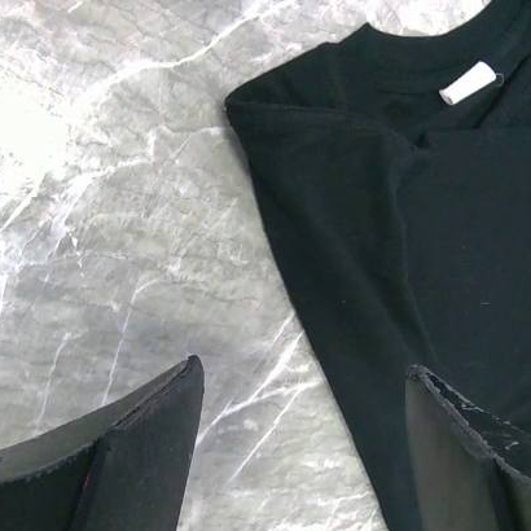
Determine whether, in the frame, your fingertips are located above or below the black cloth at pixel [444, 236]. Below.
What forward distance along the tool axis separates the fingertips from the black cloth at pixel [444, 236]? ~14.3 centimeters.
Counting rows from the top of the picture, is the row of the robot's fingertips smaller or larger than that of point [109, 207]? Larger.
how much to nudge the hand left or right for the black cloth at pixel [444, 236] Right 7.5 centimeters.
